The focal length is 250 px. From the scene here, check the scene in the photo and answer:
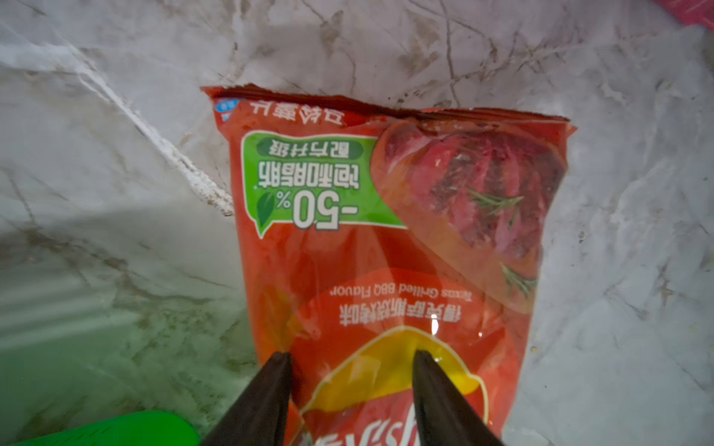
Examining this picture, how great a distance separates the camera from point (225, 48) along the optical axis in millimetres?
139

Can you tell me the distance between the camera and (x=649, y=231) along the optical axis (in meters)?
0.169

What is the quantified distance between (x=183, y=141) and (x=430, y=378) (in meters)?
0.166

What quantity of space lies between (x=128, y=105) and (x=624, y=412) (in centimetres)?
39.1

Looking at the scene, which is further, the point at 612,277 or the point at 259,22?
the point at 612,277

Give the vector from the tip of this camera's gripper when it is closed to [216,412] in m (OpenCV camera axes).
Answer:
(-0.094, 0.073, 0.078)

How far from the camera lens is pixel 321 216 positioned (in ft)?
0.320

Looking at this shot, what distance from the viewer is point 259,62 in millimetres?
141

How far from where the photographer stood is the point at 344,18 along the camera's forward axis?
14.0 cm

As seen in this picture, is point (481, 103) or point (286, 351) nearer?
point (286, 351)

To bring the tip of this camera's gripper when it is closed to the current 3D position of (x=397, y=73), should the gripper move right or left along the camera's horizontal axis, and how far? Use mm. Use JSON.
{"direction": "right", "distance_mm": 26}

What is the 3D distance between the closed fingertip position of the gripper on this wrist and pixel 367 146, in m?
0.082

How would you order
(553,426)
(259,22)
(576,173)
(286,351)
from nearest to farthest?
1. (286,351)
2. (259,22)
3. (576,173)
4. (553,426)

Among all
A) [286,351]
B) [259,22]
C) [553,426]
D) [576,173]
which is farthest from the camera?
[553,426]

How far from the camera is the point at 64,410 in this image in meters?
0.167

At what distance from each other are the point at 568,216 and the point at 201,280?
240mm

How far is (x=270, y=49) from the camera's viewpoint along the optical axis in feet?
0.460

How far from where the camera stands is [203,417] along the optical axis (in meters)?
0.173

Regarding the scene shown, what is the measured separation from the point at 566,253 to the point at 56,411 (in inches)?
14.00

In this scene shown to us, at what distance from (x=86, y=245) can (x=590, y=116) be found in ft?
1.043

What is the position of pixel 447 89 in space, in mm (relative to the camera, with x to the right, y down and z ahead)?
(57, -73, 148)

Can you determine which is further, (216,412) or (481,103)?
(216,412)

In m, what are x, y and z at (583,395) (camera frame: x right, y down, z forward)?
(0.173, 0.121, 0.186)

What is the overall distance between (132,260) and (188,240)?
3.7cm

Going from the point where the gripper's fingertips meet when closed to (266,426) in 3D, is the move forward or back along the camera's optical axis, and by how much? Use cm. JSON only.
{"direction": "back", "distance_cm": 2.5}

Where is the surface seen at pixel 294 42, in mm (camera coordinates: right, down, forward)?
(-32, -94, 140)

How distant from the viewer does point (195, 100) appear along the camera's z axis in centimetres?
14.2
